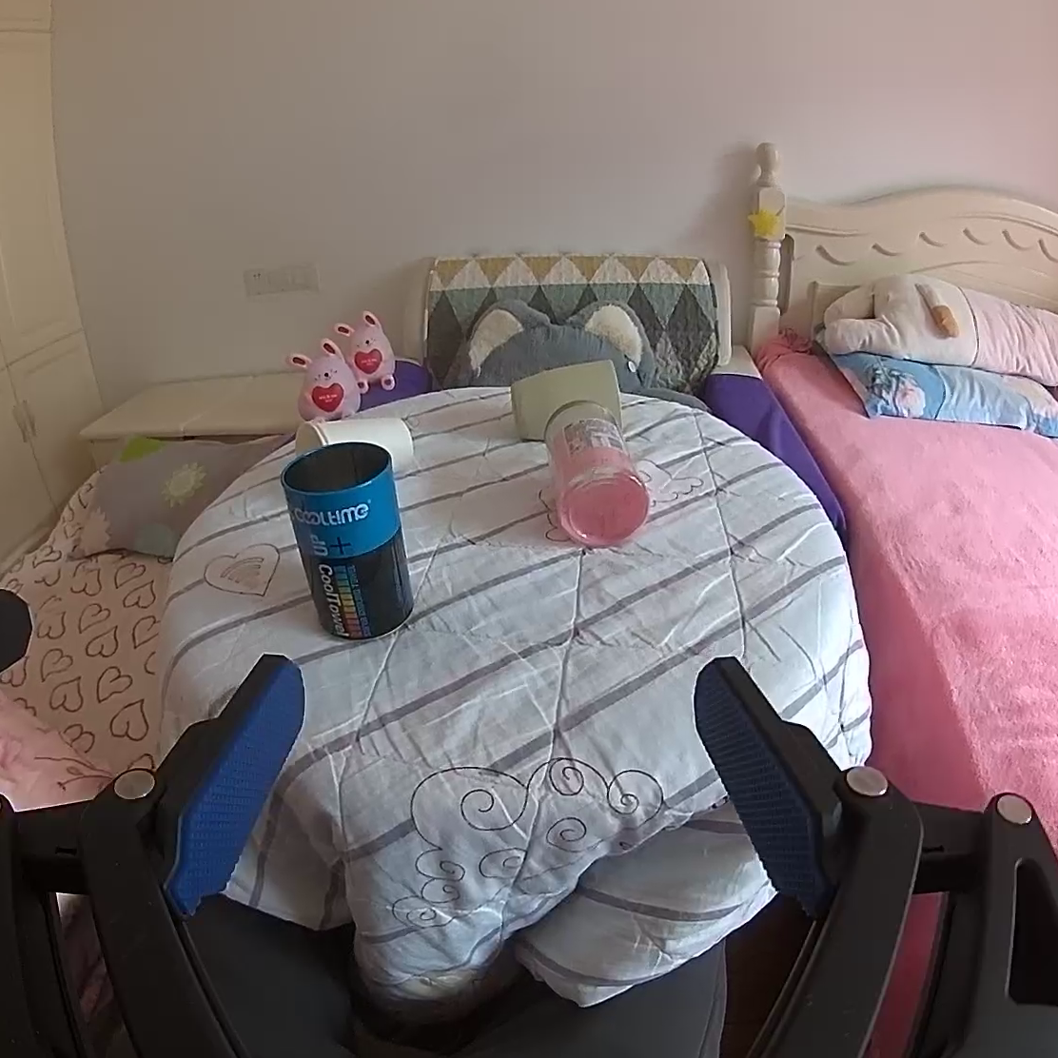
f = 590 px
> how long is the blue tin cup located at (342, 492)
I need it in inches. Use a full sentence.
The actual length of the blue tin cup located at (342, 492) is close to 4.7 inches.
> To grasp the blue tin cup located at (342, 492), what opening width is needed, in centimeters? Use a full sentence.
For the blue tin cup located at (342, 492), the width is 6.1 centimeters.
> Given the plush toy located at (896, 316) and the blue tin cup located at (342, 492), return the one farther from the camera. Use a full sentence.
Given the plush toy located at (896, 316) and the blue tin cup located at (342, 492), the farther one from the lens is the plush toy.
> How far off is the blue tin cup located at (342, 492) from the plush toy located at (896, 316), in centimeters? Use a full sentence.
Between the plush toy located at (896, 316) and the blue tin cup located at (342, 492), the distance is 126.7 centimeters.
